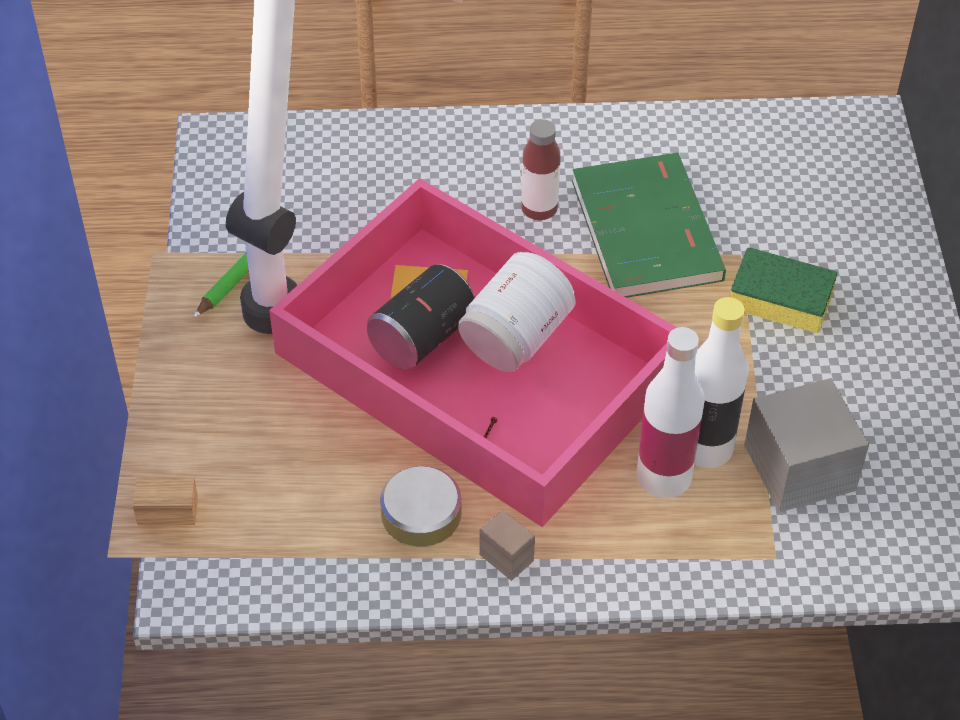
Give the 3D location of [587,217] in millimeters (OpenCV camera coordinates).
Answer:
(129, -171, 2232)

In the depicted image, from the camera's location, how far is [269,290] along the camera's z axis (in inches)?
82.09

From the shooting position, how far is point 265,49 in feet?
6.115

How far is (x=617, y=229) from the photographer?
220.2 cm

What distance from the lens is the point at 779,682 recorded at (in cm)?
272.3

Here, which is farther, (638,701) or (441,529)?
(638,701)

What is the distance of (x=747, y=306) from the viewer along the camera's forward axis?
213.7 centimetres

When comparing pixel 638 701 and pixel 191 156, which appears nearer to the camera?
pixel 191 156

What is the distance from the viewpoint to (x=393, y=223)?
216.1 centimetres

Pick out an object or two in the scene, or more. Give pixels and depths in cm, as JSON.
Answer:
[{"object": "sponge", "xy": [783, 289], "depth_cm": 212.4}, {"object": "bottle", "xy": [721, 384], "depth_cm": 190.1}]

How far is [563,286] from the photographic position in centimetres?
199.9

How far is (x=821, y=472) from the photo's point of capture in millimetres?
1939

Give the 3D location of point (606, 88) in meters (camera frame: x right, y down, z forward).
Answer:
(0.239, -0.513, 3.512)

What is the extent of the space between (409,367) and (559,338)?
0.183m

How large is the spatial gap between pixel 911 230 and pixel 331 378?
0.726m

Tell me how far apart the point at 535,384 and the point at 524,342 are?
11.3cm

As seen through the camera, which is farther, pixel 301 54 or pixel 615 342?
pixel 301 54

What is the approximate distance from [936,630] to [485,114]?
2.791ft
